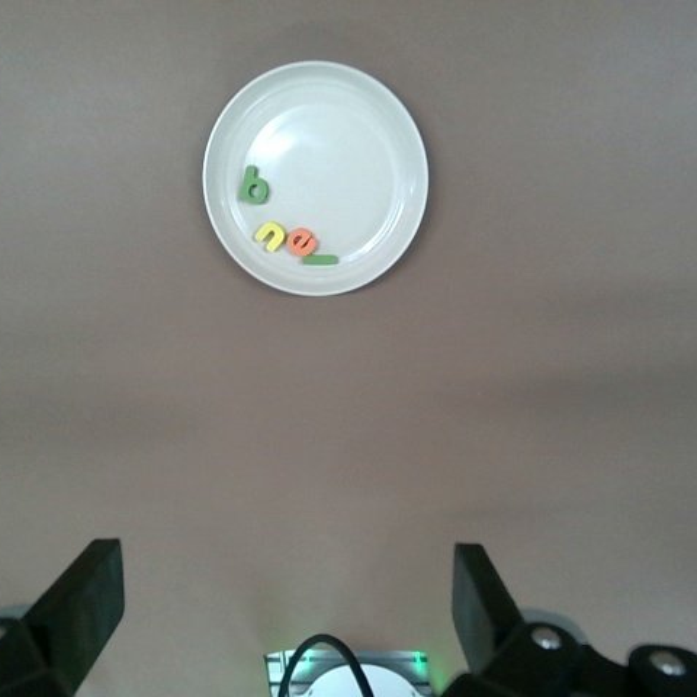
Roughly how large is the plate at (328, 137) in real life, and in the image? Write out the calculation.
Actual span ≈ 19.9 cm
Opposite edges: (315, 61), (315, 295)
Span in pixels = 295 − 61 = 234 px
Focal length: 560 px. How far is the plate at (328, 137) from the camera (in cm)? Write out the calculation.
Depth = focal length × actual span ÷ span in pixels = 560 × 19.9 ÷ 234 = 47.6 cm
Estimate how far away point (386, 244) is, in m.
0.516
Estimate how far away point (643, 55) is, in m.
0.467
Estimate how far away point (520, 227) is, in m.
0.514
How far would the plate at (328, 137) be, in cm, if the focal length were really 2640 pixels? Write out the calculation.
Depth = focal length × actual span ÷ span in pixels = 2640 × 19.9 ÷ 234 = 224.5 cm
